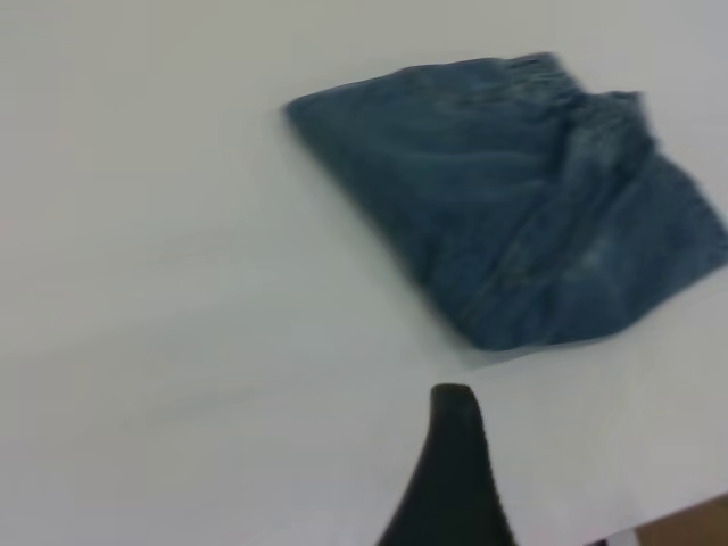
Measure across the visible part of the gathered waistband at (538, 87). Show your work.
Real size: about 18.9 cm
Opposite edges: (428, 66), (640, 107)
Size in the image = sqrt((640 - 428)^2 + (107 - 66)^2) = 216 px
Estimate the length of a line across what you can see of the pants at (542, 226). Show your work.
Real size: about 27.0 cm
Opposite edges: (434, 65), (614, 332)
Size in the image = sqrt((614 - 434)^2 + (332 - 65)^2) = 322 px
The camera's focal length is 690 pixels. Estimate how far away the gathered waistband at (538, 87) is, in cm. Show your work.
Distance = focal length * real size / size in the image = 690 * 18.9 / 216 = 60.4 cm
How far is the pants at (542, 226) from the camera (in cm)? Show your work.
Distance = focal length * real size / size in the image = 690 * 27.0 / 322 = 57.9 cm
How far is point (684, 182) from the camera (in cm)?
61.0
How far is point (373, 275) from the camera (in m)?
0.523
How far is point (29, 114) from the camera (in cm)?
54.1
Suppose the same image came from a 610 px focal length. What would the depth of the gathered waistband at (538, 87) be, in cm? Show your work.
Distance = focal length * real size / size in the image = 610 * 18.9 / 216 = 53.4 cm
